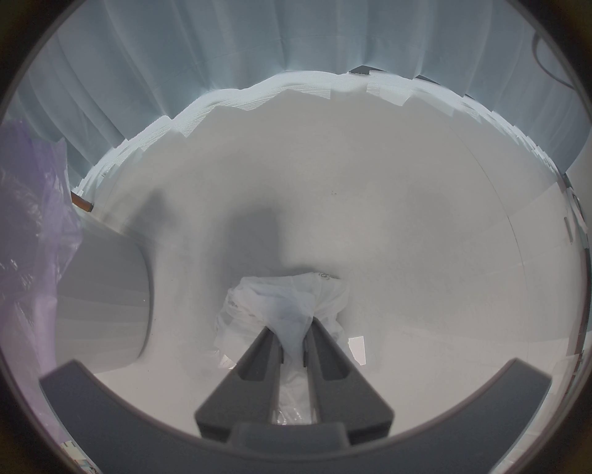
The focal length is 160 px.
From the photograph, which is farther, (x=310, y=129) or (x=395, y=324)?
(x=310, y=129)

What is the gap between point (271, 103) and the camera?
264mm

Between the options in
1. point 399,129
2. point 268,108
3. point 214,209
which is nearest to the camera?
point 214,209

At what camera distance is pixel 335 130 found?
206 mm

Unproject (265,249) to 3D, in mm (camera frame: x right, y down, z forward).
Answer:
(-28, 12, 151)

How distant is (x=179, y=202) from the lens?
0.620ft

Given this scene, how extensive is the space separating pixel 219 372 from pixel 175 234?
0.162 meters

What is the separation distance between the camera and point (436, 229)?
0.451 feet

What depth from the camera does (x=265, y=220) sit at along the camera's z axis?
16.2 cm

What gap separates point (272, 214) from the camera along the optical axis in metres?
0.164

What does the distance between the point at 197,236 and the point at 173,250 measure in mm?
38

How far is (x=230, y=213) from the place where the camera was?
171 millimetres

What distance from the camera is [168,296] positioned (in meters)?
0.142

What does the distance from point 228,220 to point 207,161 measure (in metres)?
0.125

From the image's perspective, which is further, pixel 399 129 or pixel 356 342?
pixel 399 129

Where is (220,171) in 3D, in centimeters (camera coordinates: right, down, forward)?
(-10.3, -9.0, 19.9)

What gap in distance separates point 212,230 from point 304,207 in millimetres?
105

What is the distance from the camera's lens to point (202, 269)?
150 millimetres

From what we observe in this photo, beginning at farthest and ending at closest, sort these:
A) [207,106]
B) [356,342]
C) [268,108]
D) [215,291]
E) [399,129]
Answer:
[207,106]
[268,108]
[399,129]
[215,291]
[356,342]

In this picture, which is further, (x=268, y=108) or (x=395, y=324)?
(x=268, y=108)

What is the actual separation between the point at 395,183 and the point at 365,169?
3.9cm

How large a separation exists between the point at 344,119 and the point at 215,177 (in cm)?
22.0

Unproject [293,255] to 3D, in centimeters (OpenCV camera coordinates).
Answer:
(-0.1, 1.7, 14.6)
